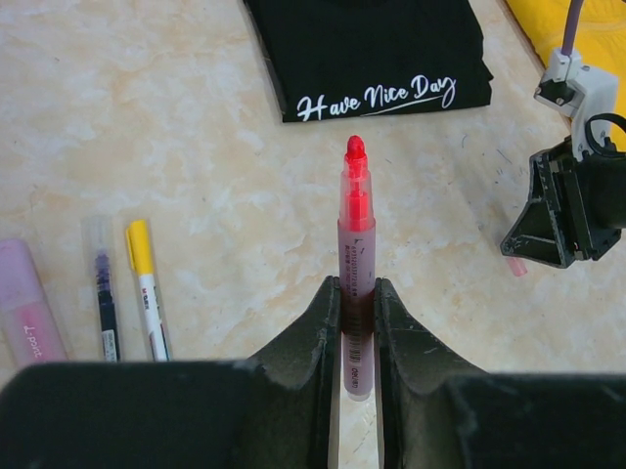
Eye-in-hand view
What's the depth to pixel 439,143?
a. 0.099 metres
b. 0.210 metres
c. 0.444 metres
c.
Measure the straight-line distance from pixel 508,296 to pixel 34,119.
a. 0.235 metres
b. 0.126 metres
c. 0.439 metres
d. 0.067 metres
c.
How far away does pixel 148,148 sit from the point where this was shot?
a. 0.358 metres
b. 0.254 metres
a.
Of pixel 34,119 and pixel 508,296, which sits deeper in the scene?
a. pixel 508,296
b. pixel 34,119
a.
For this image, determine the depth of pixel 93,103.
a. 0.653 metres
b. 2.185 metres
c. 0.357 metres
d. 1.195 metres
c.
